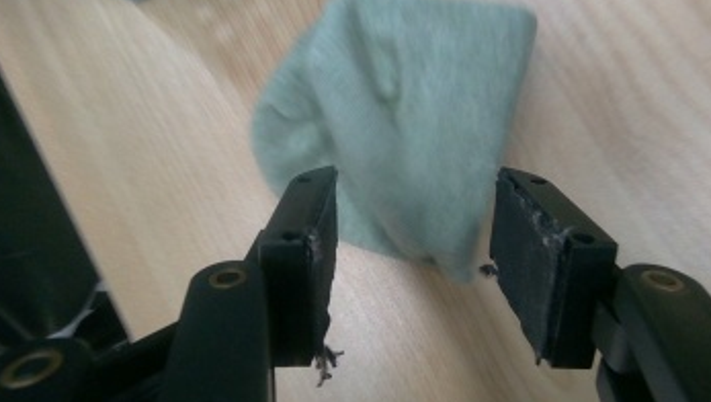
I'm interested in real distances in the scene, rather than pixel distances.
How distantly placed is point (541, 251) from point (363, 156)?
0.061m

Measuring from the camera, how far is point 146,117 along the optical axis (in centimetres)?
16.6

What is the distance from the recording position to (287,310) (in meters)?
0.077

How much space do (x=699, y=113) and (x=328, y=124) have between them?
11.4 cm

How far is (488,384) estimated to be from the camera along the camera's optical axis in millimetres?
140

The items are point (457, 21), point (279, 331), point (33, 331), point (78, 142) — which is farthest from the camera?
point (33, 331)

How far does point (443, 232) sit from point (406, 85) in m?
0.044

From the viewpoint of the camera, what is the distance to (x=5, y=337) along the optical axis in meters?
0.260

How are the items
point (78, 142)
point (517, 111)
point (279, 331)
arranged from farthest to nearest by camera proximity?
point (78, 142) > point (517, 111) > point (279, 331)

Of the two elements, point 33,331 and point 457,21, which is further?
point 33,331

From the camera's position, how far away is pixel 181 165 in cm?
16.3

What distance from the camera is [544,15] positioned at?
14.0cm

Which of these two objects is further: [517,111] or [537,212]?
[517,111]

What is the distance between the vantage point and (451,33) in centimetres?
11.9

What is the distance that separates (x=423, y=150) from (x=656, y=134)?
0.075 metres

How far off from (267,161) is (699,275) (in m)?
0.139

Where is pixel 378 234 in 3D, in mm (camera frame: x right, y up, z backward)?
(7, -10, -134)

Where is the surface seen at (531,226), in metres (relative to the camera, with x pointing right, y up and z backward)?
(0.033, -0.005, -0.081)

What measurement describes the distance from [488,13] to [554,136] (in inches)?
1.83

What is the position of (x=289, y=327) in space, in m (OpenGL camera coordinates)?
(-0.011, -0.021, -0.077)

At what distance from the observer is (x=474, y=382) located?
5.56 inches

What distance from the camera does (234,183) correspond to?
0.522ft

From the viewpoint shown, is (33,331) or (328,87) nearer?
(328,87)
